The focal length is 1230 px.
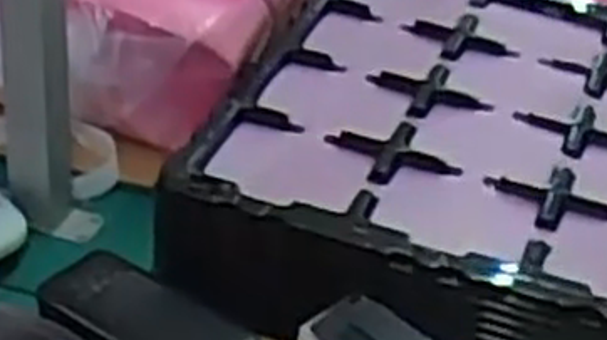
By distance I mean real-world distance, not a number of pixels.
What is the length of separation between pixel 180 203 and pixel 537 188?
0.217 metres

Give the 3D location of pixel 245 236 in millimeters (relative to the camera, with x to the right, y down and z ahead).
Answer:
(-32, 38, 697)

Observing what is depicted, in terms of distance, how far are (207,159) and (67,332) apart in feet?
0.460

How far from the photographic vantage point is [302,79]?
32.10 inches

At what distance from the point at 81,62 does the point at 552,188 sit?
1.063 ft

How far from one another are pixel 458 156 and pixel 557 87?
0.383 ft

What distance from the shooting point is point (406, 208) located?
2.327 feet

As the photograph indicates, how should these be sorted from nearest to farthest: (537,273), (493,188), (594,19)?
(537,273), (493,188), (594,19)

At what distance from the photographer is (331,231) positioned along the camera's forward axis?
69.4 cm

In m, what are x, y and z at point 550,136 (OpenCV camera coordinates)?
(0.160, -0.022, 0.788)

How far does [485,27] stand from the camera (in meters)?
0.894

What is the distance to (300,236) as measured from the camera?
693 millimetres

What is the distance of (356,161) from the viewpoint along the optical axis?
0.750 m

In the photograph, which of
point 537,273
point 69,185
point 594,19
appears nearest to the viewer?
point 537,273

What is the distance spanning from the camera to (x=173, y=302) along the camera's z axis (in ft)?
2.269

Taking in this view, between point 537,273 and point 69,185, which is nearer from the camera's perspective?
point 537,273

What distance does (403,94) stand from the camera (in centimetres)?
82.0

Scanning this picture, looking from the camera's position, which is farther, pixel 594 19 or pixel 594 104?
pixel 594 19

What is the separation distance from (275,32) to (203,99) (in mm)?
96

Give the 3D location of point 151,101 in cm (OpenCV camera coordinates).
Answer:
(-10.3, -4.7, 84.3)

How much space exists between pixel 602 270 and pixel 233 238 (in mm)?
209

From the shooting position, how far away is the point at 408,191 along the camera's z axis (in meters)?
0.725

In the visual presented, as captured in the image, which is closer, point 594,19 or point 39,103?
point 39,103
